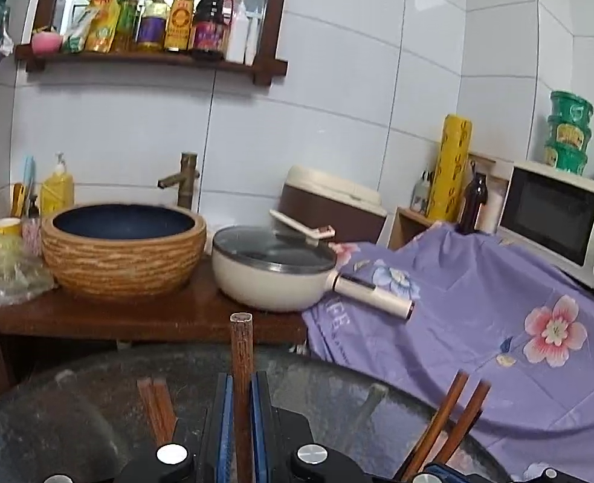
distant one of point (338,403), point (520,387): Point (520,387)
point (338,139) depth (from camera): 117.1 centimeters
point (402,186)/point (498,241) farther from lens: Point (402,186)
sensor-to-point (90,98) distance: 87.9 centimeters
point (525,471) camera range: 52.8 centimeters
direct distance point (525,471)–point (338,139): 104.9 centimeters
